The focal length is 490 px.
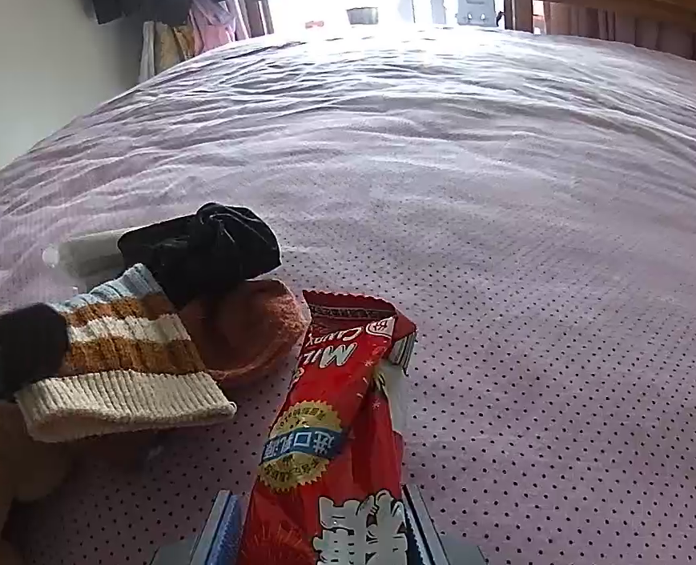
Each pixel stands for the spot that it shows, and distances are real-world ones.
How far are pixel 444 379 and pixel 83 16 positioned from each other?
6.996 ft

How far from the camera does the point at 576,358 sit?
0.175m

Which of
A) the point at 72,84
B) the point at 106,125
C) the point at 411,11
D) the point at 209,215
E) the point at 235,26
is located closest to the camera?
the point at 209,215

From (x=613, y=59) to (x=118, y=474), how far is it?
1.067 meters

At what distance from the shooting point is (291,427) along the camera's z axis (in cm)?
11.0

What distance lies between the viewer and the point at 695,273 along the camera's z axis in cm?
22.2

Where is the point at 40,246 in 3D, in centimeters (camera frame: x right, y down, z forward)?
(-22.0, -3.6, 30.8)

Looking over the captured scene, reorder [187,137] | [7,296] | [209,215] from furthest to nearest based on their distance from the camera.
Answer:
[187,137] → [7,296] → [209,215]

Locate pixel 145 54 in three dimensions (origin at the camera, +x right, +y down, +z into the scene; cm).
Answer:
(-82.9, -102.6, 183.4)

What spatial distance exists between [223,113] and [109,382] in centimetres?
48.3

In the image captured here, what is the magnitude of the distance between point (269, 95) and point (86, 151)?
9.19 inches

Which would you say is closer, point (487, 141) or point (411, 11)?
point (487, 141)

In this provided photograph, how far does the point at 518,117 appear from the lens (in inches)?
17.04

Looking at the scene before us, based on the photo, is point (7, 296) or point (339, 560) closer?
point (339, 560)

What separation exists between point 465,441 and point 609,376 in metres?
0.067

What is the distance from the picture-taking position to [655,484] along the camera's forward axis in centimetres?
12.8

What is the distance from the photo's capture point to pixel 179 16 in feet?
5.921

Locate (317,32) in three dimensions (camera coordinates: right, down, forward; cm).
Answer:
(-6.6, -66.1, 116.8)

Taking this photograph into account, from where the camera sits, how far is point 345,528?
91mm

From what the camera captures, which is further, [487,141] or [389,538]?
[487,141]

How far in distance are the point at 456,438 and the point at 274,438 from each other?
0.224 ft

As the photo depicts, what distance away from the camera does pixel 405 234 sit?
0.837 ft

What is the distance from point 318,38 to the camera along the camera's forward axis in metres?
1.044
